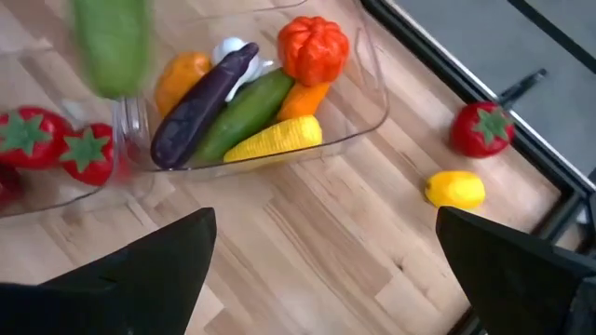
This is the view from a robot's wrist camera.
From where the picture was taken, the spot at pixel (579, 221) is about 37.5 centimeters away.
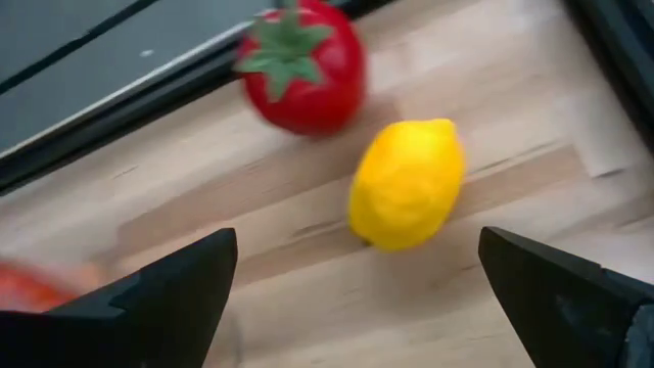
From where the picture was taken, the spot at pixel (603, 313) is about 6.4 centimeters away.
